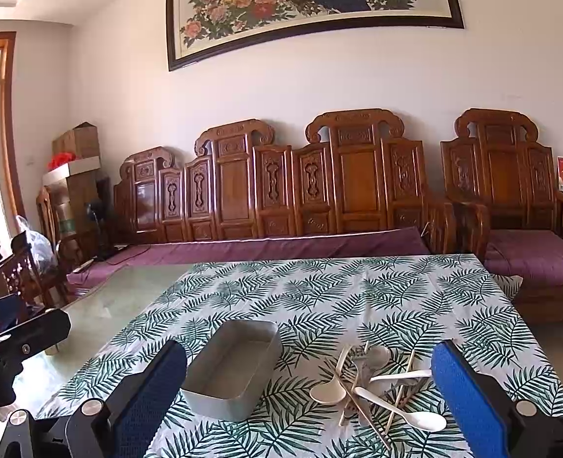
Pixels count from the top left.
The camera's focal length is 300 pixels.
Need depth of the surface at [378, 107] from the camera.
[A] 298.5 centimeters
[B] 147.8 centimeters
B
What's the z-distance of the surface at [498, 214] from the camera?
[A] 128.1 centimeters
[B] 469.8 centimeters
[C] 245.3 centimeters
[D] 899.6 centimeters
A
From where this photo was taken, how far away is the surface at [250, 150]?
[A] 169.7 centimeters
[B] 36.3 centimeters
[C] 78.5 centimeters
A
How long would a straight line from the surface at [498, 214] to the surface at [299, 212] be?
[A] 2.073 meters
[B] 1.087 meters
B
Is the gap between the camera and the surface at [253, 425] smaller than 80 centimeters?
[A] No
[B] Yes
B
